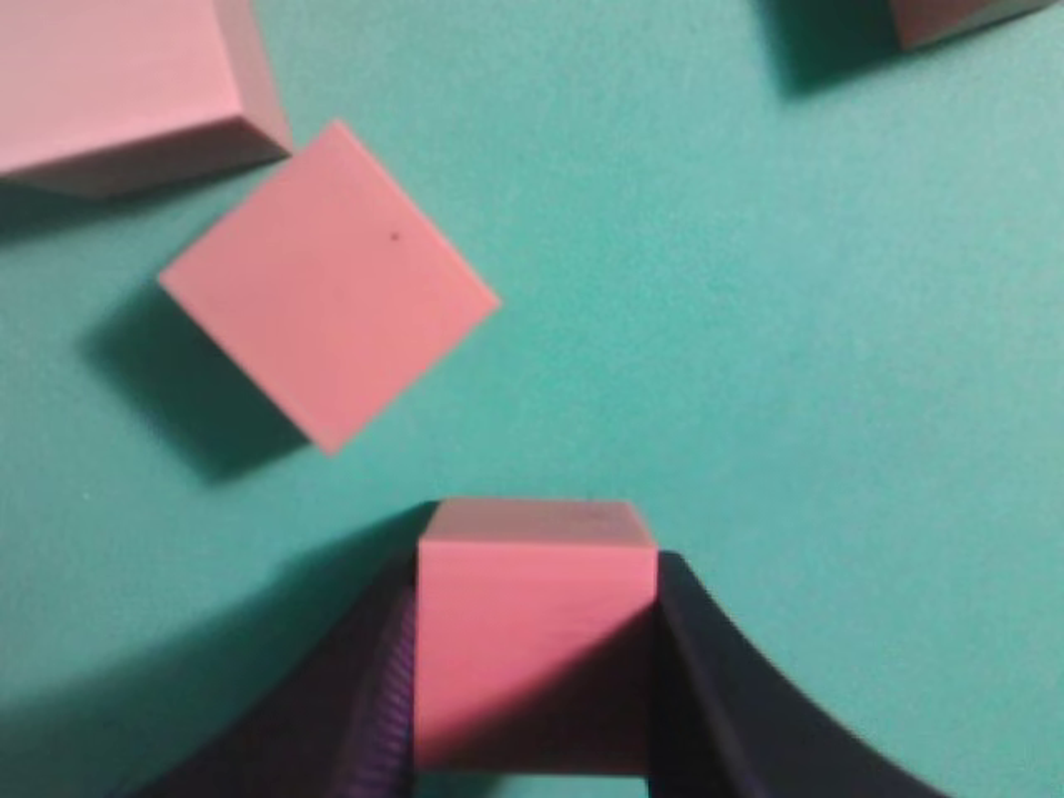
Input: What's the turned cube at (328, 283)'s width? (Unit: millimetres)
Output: 30
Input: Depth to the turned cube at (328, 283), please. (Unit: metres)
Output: 0.101
